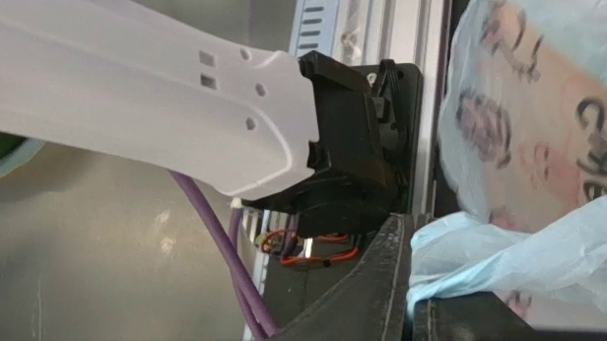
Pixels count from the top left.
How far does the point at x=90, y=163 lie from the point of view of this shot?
603 millimetres
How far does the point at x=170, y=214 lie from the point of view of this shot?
544 millimetres
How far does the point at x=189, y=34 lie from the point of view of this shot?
278 millimetres
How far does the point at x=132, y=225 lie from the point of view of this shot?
560 millimetres
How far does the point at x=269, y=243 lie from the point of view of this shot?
486 millimetres
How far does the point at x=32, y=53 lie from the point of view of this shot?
228 millimetres
